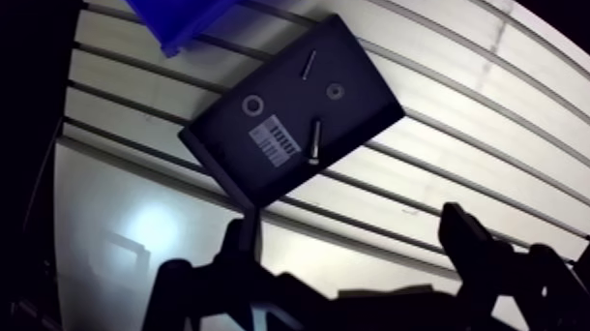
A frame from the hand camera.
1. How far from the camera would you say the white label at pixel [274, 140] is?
The white label at pixel [274, 140] sits about 40.8 centimetres away.
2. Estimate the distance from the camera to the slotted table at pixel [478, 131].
Roughly 39.6 centimetres from the viewpoint.
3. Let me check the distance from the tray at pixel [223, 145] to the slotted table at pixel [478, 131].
Straight line: 29.5 centimetres.
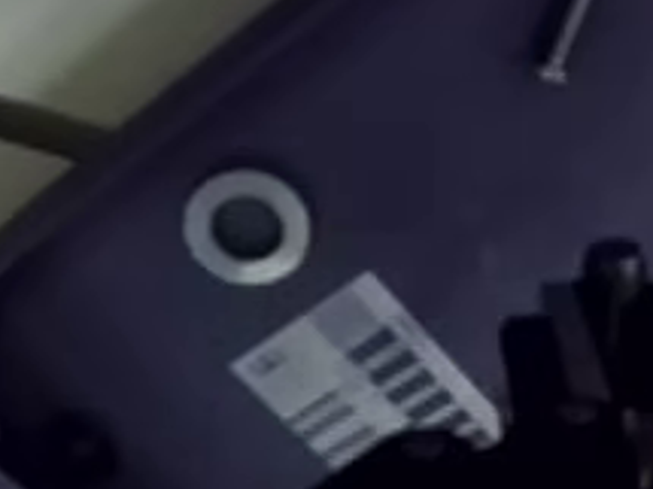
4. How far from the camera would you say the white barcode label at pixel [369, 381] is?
The white barcode label at pixel [369, 381] sits about 23.0 centimetres away.
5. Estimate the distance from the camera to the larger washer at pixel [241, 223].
Roughly 21.4 centimetres from the viewpoint.
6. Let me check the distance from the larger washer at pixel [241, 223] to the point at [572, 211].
Straight line: 6.1 centimetres.
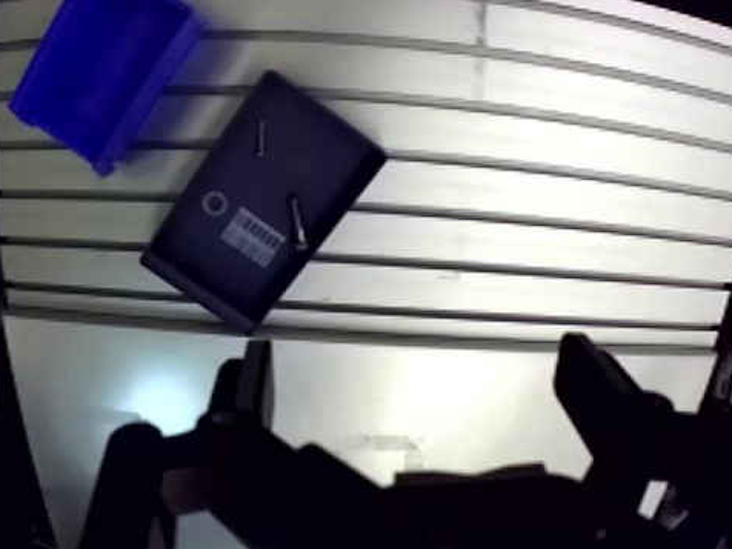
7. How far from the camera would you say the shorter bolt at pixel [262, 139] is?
The shorter bolt at pixel [262, 139] sits about 49.7 centimetres away.
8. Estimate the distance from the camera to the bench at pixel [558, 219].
Roughly 54.3 centimetres from the viewpoint.
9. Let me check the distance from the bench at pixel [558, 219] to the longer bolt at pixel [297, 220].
Straight line: 24.7 centimetres.
